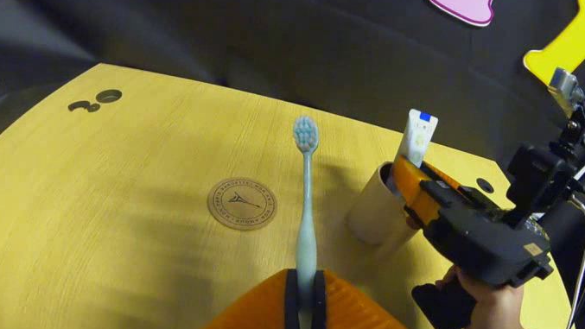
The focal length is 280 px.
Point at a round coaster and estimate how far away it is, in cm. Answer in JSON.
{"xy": [242, 200], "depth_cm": 35.3}
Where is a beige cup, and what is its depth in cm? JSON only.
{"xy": [380, 228], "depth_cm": 32.7}
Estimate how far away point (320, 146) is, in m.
0.519
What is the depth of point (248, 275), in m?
0.265
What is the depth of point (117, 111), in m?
0.411
